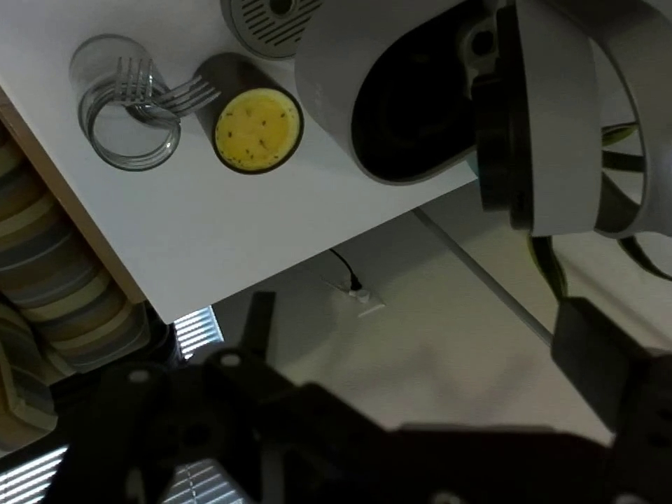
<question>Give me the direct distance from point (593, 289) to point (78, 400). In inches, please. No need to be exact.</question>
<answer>Around 42 inches</answer>
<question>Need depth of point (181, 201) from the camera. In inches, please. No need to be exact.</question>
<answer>Around 24 inches</answer>
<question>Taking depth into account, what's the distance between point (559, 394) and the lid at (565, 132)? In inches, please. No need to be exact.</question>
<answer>Around 35 inches</answer>
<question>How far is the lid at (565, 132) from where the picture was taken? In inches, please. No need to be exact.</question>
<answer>Around 9 inches</answer>
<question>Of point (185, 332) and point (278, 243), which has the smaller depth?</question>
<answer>Point (278, 243)</answer>
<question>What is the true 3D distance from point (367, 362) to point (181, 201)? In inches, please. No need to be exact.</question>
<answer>Around 25 inches</answer>
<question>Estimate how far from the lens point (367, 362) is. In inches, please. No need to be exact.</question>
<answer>Around 44 inches</answer>
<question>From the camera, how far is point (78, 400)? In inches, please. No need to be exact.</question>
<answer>Around 39 inches</answer>
